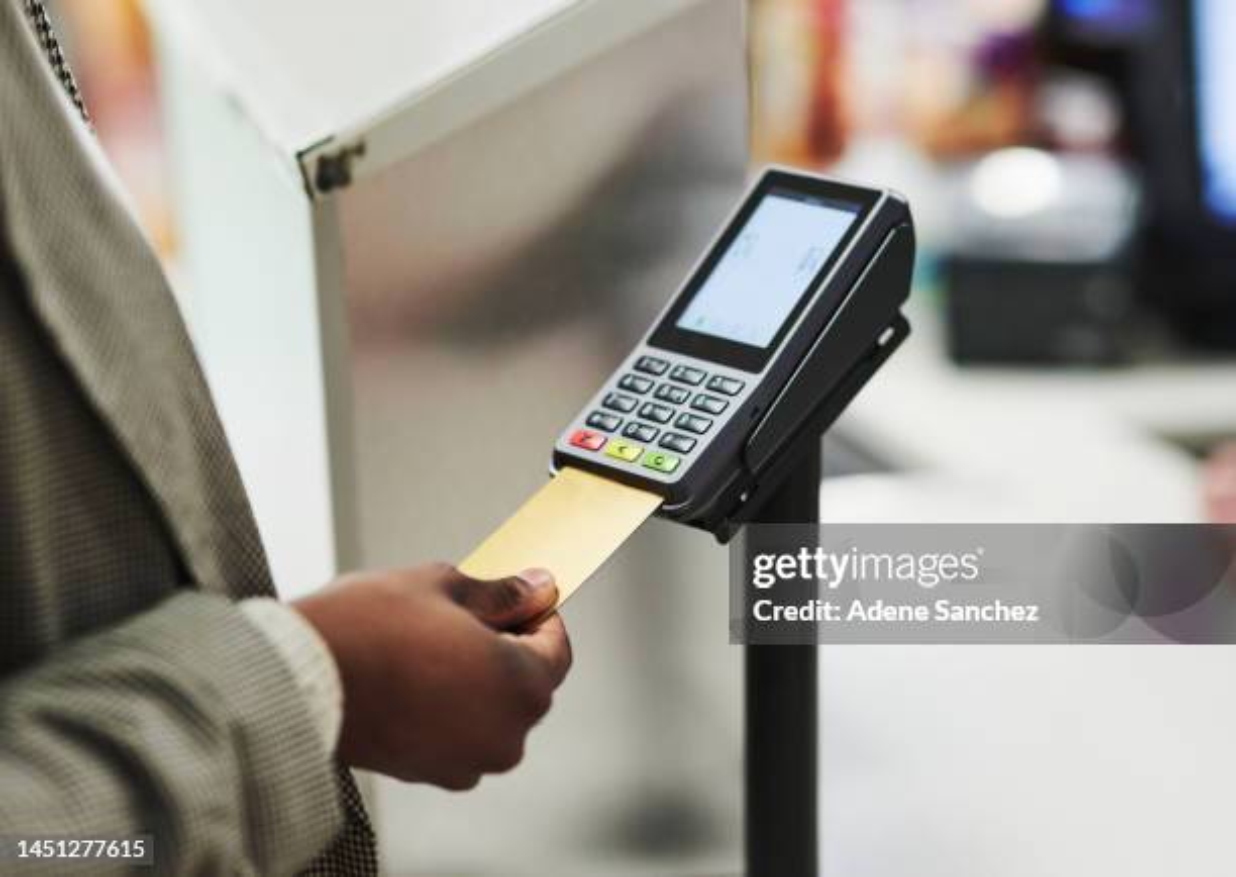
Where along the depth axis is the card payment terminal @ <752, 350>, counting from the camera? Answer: 43.8 in
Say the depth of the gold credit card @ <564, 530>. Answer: 42.8 in
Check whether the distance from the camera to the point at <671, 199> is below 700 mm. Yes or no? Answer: no
